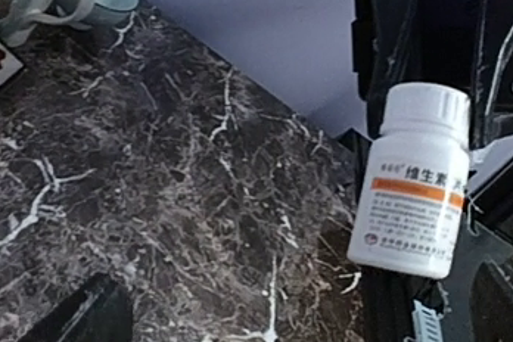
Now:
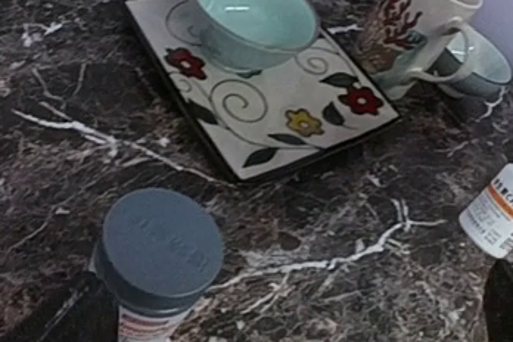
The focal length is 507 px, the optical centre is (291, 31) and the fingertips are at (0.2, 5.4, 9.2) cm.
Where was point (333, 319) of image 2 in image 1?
[12, 311]
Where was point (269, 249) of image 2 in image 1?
out of view
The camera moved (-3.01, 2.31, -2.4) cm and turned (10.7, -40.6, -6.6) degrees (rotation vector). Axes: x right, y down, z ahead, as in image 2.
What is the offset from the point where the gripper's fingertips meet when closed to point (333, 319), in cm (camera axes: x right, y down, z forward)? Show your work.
In image 1: (12, 311)
Lens distortion: noticeable, but triangulation still works here
With the camera's turn undone = (12, 311) rotated by (-10.7, 40.6, 6.6) degrees = (354, 388)
Parallax in y = 388 − 319 = 69 px
Pixels from centre = 388 − 31 = 357 px
Depth = (focal length × move down − pixels from centre × move ahead) ÷ parallax = (507 × 2.31 − 357 × (-2.4)) ÷ 69 = (1171.17 − (-856.8)) ÷ 69 = 2027.97 ÷ 69 = 29.4 cm
Right of the camera ≈ 2.8 cm
Down from the camera ≈ 18.8 cm
From the fingertips = (right, down, depth) − fingertips = (2.8, 18.8, 29.4) − (0.2, 5.4, 9.2) = (2.6, 13.4, 20.2) cm
Is that point where the fingertips would close? no
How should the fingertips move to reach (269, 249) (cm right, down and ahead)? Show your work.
In image 1: out of view, so can't triangulate
Depth ≈ 32.8 cm
Right of the camera ≈ -1.5 cm
Down from the camera ≈ 15.1 cm
From the fingertips = (right, down, depth) − fingertips = (-1.5, 15.1, 32.8) − (0.2, 5.4, 9.2) = (-1.7, 9.7, 23.6) cm
Is that point where the fingertips would close? no
